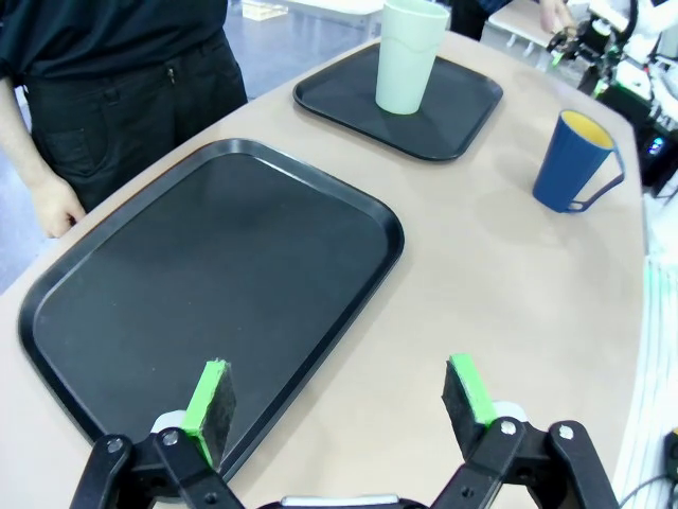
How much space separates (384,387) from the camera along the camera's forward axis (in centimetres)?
29.3

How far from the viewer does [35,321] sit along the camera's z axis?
28.1 cm

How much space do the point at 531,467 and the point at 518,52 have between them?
12.902 feet

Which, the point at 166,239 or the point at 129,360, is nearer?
the point at 129,360

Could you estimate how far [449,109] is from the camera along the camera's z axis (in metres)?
0.554

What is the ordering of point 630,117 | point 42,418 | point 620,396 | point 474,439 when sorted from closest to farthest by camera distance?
1. point 474,439
2. point 42,418
3. point 620,396
4. point 630,117

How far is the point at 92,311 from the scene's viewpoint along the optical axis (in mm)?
297

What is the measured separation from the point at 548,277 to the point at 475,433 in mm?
339

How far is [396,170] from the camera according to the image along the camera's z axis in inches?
17.78

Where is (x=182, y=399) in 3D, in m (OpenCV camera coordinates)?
(-0.119, 0.105, 0.266)

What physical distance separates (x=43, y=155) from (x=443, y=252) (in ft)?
1.955

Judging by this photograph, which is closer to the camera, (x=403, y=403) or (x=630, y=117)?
(x=403, y=403)

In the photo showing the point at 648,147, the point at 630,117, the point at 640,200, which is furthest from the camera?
the point at 648,147

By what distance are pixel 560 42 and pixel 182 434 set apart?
81.6 centimetres

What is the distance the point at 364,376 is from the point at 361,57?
1.898 feet

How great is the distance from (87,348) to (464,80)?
708mm

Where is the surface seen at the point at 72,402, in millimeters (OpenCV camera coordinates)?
(-216, 114, 244)

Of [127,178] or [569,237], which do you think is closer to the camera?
[569,237]

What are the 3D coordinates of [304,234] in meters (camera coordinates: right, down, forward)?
(-0.033, -0.027, 0.373)

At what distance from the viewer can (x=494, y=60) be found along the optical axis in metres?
0.740

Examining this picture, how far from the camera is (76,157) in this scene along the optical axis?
0.462 meters

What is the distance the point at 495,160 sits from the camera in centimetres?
49.1

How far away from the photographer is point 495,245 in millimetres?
395
